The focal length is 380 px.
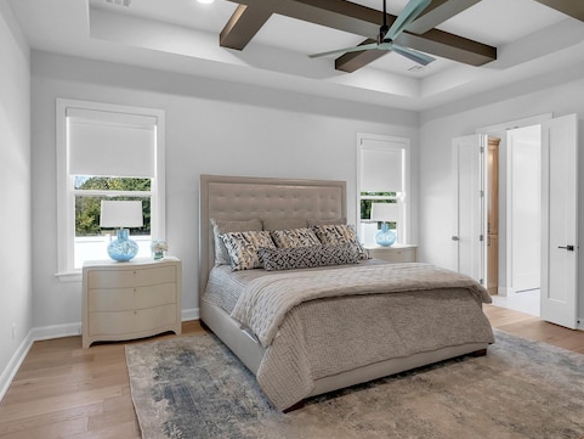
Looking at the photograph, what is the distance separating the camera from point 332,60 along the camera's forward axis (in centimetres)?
446

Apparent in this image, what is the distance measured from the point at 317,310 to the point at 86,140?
2.90 metres

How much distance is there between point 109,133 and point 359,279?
9.48 ft

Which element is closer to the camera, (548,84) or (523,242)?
(548,84)

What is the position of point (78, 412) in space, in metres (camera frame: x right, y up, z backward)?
(-1.30, -1.18, -2.37)

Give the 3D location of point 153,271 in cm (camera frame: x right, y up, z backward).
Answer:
(-130, -49, -362)

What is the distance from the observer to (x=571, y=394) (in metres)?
2.51

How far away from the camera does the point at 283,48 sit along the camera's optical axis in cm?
417

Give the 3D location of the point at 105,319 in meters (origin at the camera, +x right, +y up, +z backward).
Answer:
(-1.68, -0.89, -3.47)

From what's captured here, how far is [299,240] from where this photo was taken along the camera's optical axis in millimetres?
4033

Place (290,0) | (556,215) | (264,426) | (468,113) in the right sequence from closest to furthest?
1. (264,426)
2. (290,0)
3. (556,215)
4. (468,113)

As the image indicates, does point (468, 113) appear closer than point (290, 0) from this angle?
No

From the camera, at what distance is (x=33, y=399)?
2.53 m

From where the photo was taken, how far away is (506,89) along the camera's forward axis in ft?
15.0

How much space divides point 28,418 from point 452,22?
455 cm

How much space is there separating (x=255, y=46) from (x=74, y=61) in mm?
1776

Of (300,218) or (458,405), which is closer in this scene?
(458,405)

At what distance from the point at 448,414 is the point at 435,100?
13.7 ft

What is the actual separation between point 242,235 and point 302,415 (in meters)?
1.95

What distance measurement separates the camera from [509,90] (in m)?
4.55

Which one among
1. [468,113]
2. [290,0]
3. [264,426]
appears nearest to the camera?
[264,426]

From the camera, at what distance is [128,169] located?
397 cm

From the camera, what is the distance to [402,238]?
577 cm
